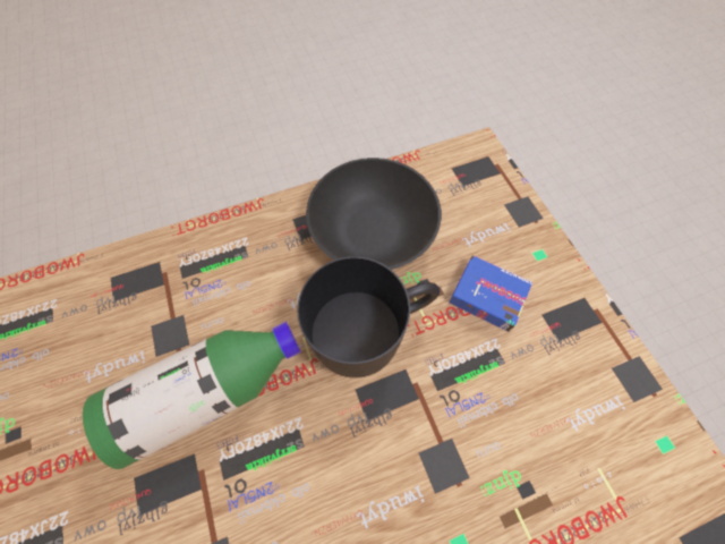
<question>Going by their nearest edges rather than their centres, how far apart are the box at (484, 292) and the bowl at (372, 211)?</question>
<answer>4.2 cm</answer>
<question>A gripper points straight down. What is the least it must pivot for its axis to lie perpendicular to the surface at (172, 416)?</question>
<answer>42 degrees</answer>
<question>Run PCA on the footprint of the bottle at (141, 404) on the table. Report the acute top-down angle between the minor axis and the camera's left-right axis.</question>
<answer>62 degrees</answer>
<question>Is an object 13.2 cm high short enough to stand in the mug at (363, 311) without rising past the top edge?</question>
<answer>nope</answer>
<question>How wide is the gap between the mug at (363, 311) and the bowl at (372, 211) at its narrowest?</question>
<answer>0.5 cm</answer>
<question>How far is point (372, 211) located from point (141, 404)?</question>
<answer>27.8 cm</answer>
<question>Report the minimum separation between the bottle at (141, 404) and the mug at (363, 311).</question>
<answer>0.9 cm</answer>
